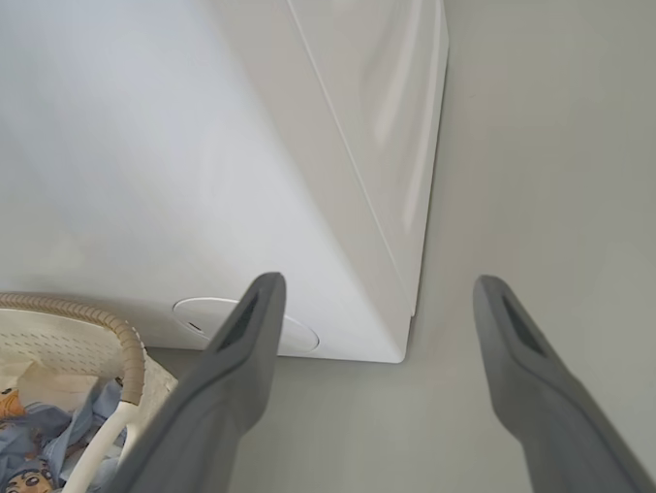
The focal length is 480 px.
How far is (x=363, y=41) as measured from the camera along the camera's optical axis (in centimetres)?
26.0

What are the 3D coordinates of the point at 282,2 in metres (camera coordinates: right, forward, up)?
(-0.017, 0.174, 0.090)

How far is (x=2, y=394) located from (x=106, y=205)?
227 millimetres

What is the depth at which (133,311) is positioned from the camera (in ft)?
1.18

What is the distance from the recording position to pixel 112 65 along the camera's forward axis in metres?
0.16

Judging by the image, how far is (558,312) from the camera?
0.35 m

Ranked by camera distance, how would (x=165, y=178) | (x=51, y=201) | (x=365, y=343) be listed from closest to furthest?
1. (x=165, y=178)
2. (x=51, y=201)
3. (x=365, y=343)

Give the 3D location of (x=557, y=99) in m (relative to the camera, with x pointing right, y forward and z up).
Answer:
(0.238, 0.469, 0.150)

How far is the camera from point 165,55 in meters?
0.15

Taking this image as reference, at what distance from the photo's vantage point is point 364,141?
264 millimetres

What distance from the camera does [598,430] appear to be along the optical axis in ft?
0.21

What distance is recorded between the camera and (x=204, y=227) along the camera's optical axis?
0.24 metres

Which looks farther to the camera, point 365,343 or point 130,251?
point 365,343

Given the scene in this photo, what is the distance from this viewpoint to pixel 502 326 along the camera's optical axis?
86mm

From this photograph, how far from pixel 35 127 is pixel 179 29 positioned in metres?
0.09

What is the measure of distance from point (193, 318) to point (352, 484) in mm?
158

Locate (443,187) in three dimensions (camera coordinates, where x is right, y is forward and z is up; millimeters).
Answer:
(113, 456, 55)

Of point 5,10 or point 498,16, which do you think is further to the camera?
point 498,16

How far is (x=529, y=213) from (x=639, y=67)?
21.7 cm

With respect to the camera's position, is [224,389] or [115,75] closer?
[224,389]

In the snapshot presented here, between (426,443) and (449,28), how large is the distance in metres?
0.50

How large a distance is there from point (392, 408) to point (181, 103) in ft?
0.89

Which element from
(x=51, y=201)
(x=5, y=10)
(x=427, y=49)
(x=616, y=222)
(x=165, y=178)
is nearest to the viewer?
(x=5, y=10)
